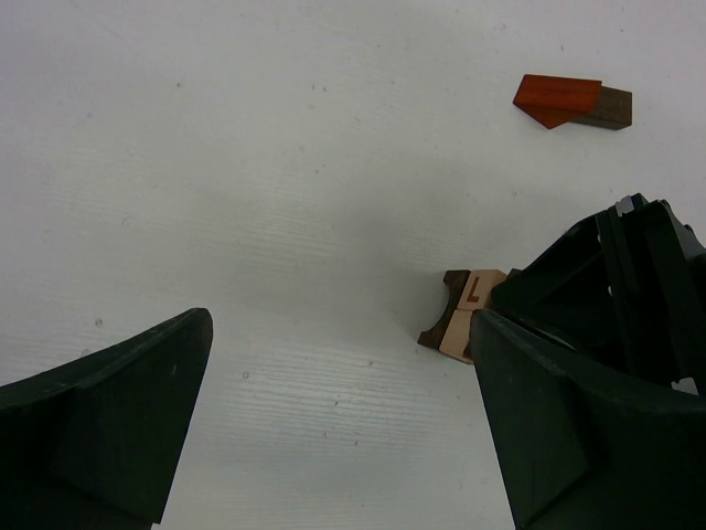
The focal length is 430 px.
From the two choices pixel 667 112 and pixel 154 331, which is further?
pixel 667 112

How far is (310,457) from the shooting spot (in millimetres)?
288

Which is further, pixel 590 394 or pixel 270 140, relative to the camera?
pixel 270 140

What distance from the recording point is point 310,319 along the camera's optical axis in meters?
0.29

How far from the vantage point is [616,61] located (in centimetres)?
38.5

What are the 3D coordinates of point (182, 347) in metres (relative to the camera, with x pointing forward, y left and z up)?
(0.127, 0.053, -0.023)

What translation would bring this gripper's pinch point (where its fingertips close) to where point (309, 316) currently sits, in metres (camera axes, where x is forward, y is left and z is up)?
(0.142, 0.026, -0.008)

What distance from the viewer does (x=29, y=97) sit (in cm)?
24.4

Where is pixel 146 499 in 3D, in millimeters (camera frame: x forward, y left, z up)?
(106, 53, -57)

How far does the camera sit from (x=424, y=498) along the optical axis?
314mm

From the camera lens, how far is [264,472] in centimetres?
27.8

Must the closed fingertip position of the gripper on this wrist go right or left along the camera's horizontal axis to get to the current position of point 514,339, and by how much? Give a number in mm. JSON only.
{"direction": "right", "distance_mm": 48}

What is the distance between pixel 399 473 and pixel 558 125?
308 mm

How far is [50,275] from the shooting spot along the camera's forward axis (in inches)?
9.61

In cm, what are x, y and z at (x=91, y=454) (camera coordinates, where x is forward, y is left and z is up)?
(8.4, 5.3, -3.7)

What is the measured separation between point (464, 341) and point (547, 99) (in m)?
0.21

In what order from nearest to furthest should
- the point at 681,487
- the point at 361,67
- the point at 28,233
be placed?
the point at 681,487 → the point at 28,233 → the point at 361,67

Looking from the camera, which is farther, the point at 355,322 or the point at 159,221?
the point at 355,322

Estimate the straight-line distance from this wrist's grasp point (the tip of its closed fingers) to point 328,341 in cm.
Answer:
14.9

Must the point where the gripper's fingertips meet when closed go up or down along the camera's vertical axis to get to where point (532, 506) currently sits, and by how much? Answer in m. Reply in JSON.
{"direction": "down", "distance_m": 0.031}

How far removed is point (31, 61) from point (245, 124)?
0.400 ft

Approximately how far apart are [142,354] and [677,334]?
18.0 centimetres

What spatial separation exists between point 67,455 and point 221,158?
0.23 m

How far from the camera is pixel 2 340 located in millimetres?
237

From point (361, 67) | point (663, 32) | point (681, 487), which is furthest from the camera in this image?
point (663, 32)

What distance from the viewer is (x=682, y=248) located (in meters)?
0.17

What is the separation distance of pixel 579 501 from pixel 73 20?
0.33 metres
